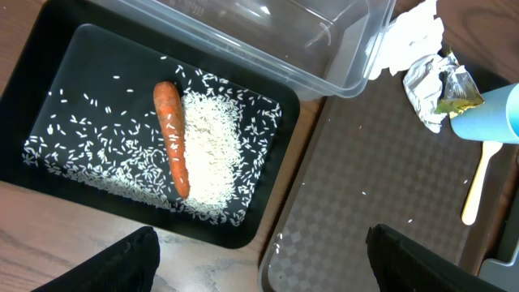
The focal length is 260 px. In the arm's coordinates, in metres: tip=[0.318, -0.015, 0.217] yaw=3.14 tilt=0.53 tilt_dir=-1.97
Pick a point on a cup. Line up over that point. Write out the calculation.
Cup: pixel (487, 122)
Where the gripper would land: (219, 179)
Error right in the image ≈ 0.319 m
Error up in the image ≈ 0.072 m
Image right, in the arm's axes = (cos(yaw), sin(yaw)) = (cos(3.14), sin(3.14)) = (-1.000, 0.002)
Image up, in the arm's axes = (-sin(yaw), cos(yaw)) = (-0.002, -1.000)
Move = error right * image right + error up * image up = 0.319 * (-1.000, 0.002) + 0.072 * (-0.002, -1.000) = (-0.319, -0.071) m
Goal = tip + move = (0.318, -0.015) + (-0.319, -0.071) = (-0.001, -0.086) m
Distance to move = sqrt((-0.319)^2 + (-0.071)^2) = 0.327 m
Lined up before moving (within 0.02 m)? 0.327 >= 0.02, so no
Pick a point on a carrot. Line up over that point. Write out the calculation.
Carrot: pixel (166, 98)
Where the gripper would land: (219, 179)
Error right in the image ≈ -0.058 m
Error up in the image ≈ 0.088 m
Image right, in the arm's axes = (cos(yaw), sin(yaw)) = (cos(3.14), sin(3.14)) = (-1.000, 0.002)
Image up, in the arm's axes = (-sin(yaw), cos(yaw)) = (-0.002, -1.000)
Move = error right * image right + error up * image up = -0.058 * (-1.000, 0.002) + 0.088 * (-0.002, -1.000) = (0.058, -0.088) m
Goal = tip + move = (0.318, -0.015) + (0.058, -0.088) = (0.376, -0.103) m
Distance to move = sqrt(0.058^2 + (-0.088)^2) = 0.105 m
Lined up before moving (within 0.02 m)? 0.105 >= 0.02, so no
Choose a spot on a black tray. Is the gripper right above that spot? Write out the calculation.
Black tray: pixel (63, 15)
Where the gripper would land: (219, 179)
Error right in the image ≈ -0.159 m
Error up in the image ≈ 0.168 m
Image right, in the arm's axes = (cos(yaw), sin(yaw)) = (cos(3.14), sin(3.14)) = (-1.000, 0.002)
Image up, in the arm's axes = (-sin(yaw), cos(yaw)) = (-0.002, -1.000)
Move = error right * image right + error up * image up = -0.159 * (-1.000, 0.002) + 0.168 * (-0.002, -1.000) = (0.159, -0.168) m
Goal = tip + move = (0.318, -0.015) + (0.159, -0.168) = (0.477, -0.183) m
Distance to move = sqrt(0.159^2 + (-0.168)^2) = 0.231 m
Lined up (within 0.02 m)? 0.231 >= 0.02, so no
